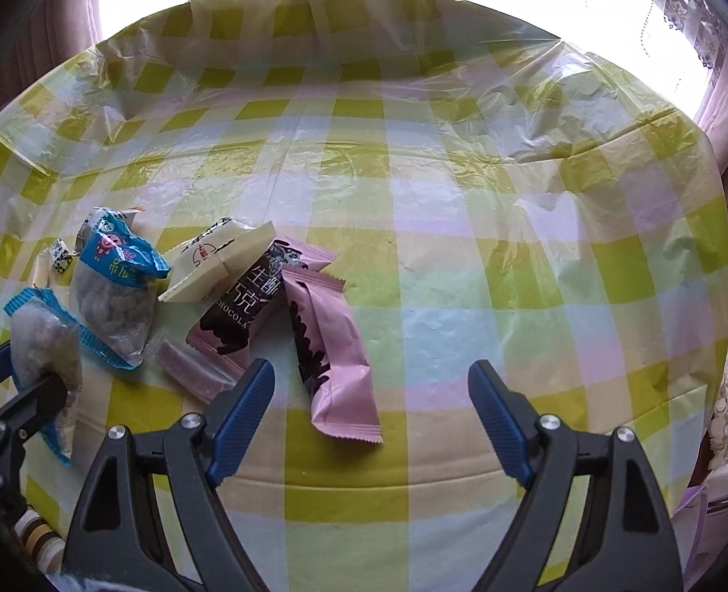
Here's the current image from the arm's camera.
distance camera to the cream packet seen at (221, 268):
4.9 in
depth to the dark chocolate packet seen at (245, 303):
5.0 in
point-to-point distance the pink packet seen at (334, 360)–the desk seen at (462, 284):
3.6 in
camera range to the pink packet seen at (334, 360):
4.8 in
